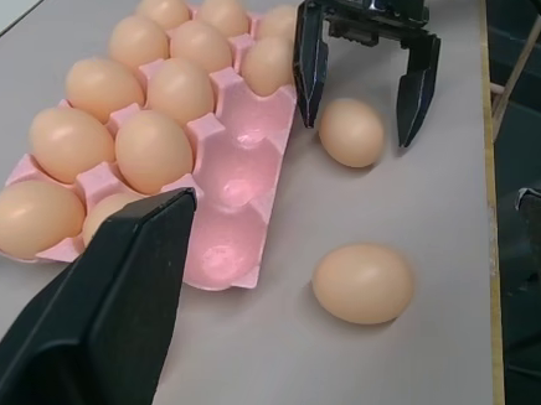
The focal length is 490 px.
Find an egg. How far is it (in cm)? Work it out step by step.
Pixel: (362, 283)
Opposite edges: (313, 284), (413, 284)
Apparent size = 413 − 313 = 100 px
Physical size ≈ 4.7 cm
Depth = focal length × physical size / apparent size = 490 × 4.7 / 100 = 23.0 cm
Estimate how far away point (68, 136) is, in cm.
24.8
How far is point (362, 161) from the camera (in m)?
0.294
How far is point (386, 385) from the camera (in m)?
0.218
